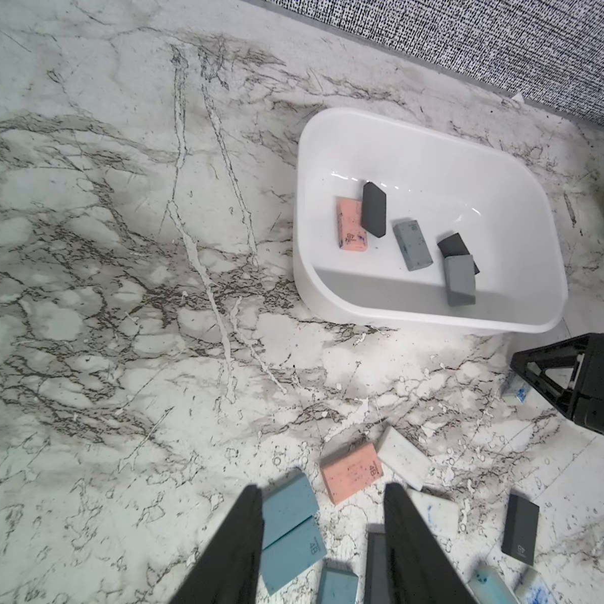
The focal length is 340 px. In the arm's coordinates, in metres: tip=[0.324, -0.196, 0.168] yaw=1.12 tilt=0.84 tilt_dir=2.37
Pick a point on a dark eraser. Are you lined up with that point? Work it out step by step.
Dark eraser: at (375, 200)
Where the gripper would land if lowered straight down: (243, 455)
Gap right in the picture ≈ 0.103 m
Gap up in the picture ≈ 0.201 m
Picture right, in the arm's axes = (cos(yaw), sin(yaw)) = (cos(1.12), sin(1.12)) = (0.436, 0.900)
Picture up, in the arm's axes = (-sin(yaw), cos(yaw)) = (-0.900, 0.436)
Move = gap right * picture right + gap up * picture up = 0.103 * (0.436, 0.900) + 0.201 * (-0.900, 0.436) = (-0.136, 0.180) m
Goal = tip + move = (0.324, -0.196) + (-0.136, 0.180) = (0.188, -0.016) m
Distance to move = sqrt((-0.136)^2 + 0.180^2) = 0.226 m
Lined up (within 0.02 m)? 0.226 >= 0.02, so no
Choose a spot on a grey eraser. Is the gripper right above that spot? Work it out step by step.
Grey eraser: at (416, 252)
Where the gripper would land if lowered straight down: (243, 455)
Gap right in the picture ≈ 0.146 m
Gap up in the picture ≈ 0.160 m
Picture right, in the arm's axes = (cos(yaw), sin(yaw)) = (cos(1.12), sin(1.12)) = (0.436, 0.900)
Picture up, in the arm's axes = (-sin(yaw), cos(yaw)) = (-0.900, 0.436)
Move = gap right * picture right + gap up * picture up = 0.146 * (0.436, 0.900) + 0.160 * (-0.900, 0.436) = (-0.080, 0.201) m
Goal = tip + move = (0.324, -0.196) + (-0.080, 0.201) = (0.244, 0.005) m
Distance to move = sqrt((-0.080)^2 + 0.201^2) = 0.216 m
Lined up (within 0.02 m)? 0.216 >= 0.02, so no
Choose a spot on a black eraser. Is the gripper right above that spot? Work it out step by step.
Black eraser: at (523, 510)
Where the gripper would land if lowered straight down: (243, 455)
Gap right in the picture ≈ 0.231 m
Gap up in the picture ≈ -0.045 m
Picture right, in the arm's axes = (cos(yaw), sin(yaw)) = (cos(1.12), sin(1.12)) = (0.436, 0.900)
Picture up, in the arm's axes = (-sin(yaw), cos(yaw)) = (-0.900, 0.436)
Move = gap right * picture right + gap up * picture up = 0.231 * (0.436, 0.900) + (-0.045) * (-0.900, 0.436) = (0.141, 0.188) m
Goal = tip + move = (0.324, -0.196) + (0.141, 0.188) = (0.465, -0.008) m
Distance to move = sqrt(0.141^2 + 0.188^2) = 0.235 m
Lined up (within 0.02 m)? 0.235 >= 0.02, so no
